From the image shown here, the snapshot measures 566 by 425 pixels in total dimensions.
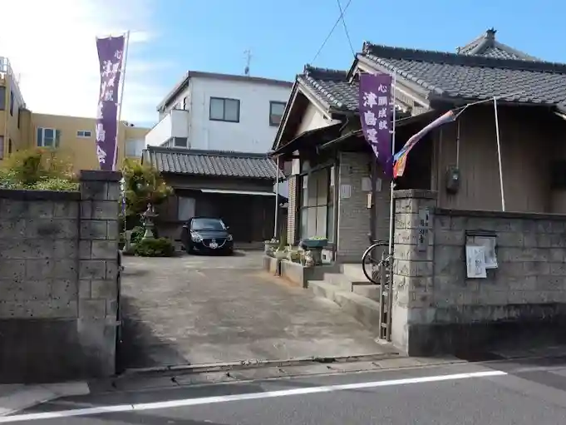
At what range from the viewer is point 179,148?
90.5ft

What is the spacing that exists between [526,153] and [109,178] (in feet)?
28.5

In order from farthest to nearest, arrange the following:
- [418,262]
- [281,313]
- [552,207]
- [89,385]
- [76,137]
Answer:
[76,137] > [552,207] > [281,313] > [418,262] > [89,385]

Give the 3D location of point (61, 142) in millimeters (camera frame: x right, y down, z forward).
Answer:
(-15285, -4809, 38004)

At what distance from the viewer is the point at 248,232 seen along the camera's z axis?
86.2 feet

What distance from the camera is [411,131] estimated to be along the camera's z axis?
38.5 ft

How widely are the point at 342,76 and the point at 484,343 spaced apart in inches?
374

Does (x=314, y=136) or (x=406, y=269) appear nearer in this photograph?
(x=406, y=269)

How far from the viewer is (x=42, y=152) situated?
1736cm

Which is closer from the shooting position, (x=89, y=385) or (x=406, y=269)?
(x=89, y=385)

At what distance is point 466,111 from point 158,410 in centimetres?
834

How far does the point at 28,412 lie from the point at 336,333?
470 cm

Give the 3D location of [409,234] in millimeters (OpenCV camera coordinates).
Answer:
(1765, 302, 7699)

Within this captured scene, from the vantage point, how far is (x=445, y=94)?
999 centimetres

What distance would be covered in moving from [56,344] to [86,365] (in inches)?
16.1

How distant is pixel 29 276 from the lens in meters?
6.35

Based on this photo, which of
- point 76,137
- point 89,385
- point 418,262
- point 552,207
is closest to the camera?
point 89,385

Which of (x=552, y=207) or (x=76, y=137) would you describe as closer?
(x=552, y=207)

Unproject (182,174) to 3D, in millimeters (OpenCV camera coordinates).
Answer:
(-4569, -1737, 25057)

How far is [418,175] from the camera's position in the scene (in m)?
11.6

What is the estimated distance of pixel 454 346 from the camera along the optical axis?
793 cm

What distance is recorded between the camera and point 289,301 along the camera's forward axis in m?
10.8

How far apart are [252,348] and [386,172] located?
136 inches
